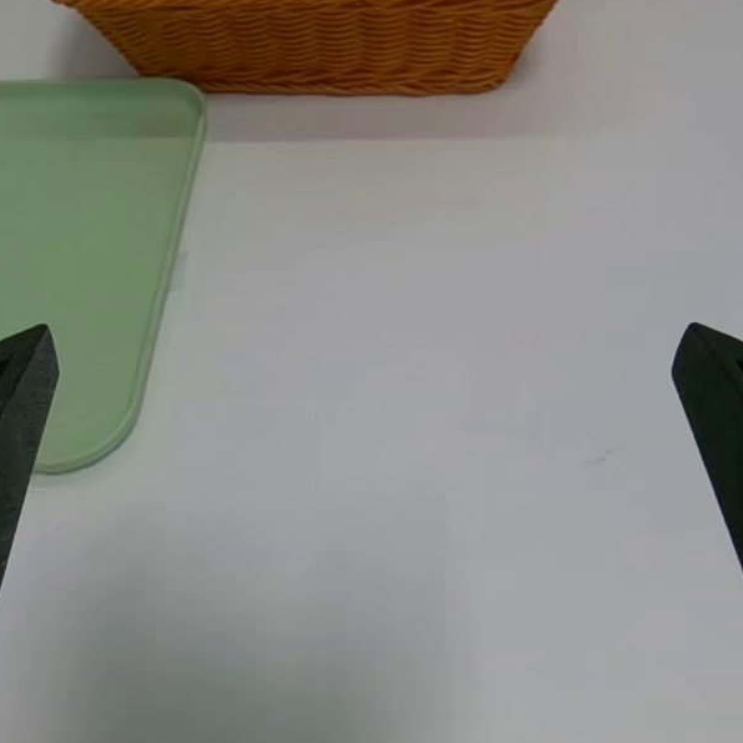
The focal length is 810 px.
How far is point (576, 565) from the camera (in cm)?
30.7
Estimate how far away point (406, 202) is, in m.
0.427
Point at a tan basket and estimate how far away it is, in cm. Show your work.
Location: (305, 29)
Endpoints: (81, 13), (547, 13)
Size in pixels = 547 - 81 = 466 px
True size: about 24.1 cm
Distance = focal length * true size / size in pixels = 810 * 24.1 / 466 = 41.9 cm
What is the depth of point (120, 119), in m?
0.482
